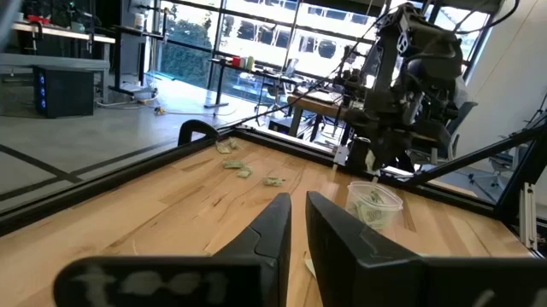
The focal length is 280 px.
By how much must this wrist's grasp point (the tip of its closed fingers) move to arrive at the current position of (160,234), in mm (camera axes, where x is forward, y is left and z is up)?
(248, 160, -83)

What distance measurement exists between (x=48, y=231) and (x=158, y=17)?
451.6cm

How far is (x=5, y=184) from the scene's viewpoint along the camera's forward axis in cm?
177.1

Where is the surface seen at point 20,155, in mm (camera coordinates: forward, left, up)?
(2140, 1992, 8)

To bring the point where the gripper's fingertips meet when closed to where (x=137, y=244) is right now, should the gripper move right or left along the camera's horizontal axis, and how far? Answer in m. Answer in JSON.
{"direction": "left", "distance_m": 0.177}

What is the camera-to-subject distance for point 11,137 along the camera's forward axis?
7.786 feet

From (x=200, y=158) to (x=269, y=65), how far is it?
355.5 cm

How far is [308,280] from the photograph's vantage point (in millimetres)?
341

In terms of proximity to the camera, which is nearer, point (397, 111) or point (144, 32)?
point (397, 111)

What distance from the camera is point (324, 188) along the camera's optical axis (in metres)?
0.618

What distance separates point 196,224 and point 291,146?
1.502ft

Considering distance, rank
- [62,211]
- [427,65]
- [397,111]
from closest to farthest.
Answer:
[62,211]
[427,65]
[397,111]

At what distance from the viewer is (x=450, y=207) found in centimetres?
67.8

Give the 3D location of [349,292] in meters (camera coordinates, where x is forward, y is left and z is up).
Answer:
(0.063, -0.017, -0.031)

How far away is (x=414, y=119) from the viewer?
490 mm

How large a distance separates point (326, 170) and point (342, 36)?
3446 mm

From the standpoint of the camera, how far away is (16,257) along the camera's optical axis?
277 mm

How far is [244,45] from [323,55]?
1.132 m

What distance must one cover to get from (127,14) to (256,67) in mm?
1869

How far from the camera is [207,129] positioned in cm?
70.6

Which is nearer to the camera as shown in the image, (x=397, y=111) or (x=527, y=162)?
(x=397, y=111)

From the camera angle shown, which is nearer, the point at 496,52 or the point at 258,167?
the point at 258,167

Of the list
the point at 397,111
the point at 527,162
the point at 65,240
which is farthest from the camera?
the point at 527,162

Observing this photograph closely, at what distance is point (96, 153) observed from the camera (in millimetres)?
2448

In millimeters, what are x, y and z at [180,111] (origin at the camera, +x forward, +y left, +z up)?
(3879, 1332, 638)

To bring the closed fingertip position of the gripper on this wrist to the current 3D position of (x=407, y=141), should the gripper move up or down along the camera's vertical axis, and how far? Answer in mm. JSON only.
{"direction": "up", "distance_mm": 46}

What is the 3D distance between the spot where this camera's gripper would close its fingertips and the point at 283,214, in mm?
27
